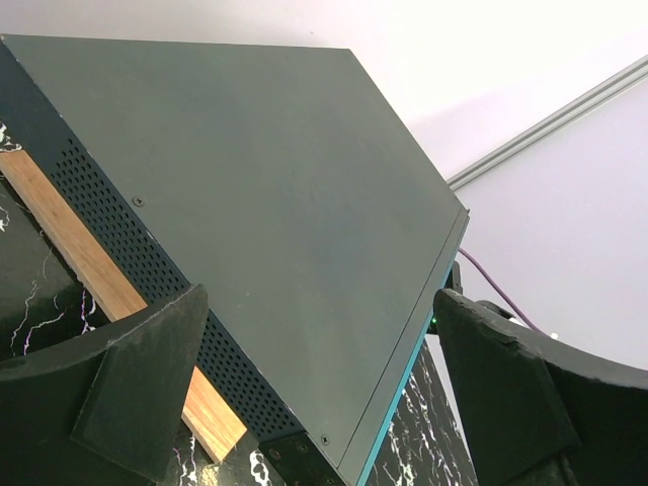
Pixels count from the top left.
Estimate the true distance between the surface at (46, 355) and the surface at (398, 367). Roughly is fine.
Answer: 24 centimetres
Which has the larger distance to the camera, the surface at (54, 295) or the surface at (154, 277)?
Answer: The surface at (54, 295)
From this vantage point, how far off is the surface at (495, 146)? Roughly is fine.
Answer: 98 centimetres
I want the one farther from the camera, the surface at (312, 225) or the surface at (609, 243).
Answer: The surface at (609, 243)
